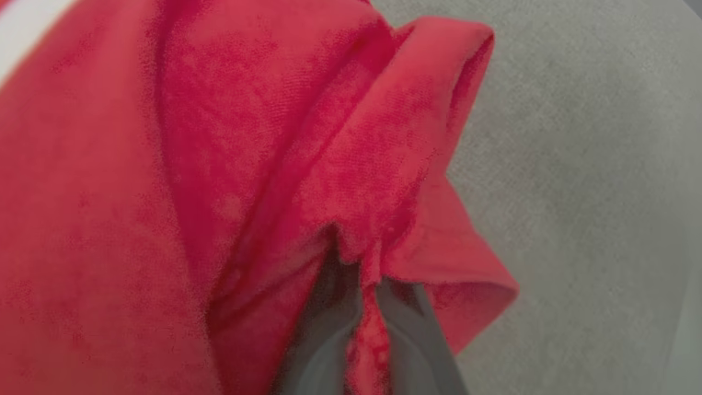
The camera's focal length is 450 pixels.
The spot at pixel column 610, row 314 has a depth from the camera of 174 millimetres.
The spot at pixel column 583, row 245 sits 187 millimetres from the camera.
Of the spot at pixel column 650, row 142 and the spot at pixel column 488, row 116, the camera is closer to the spot at pixel column 488, row 116.
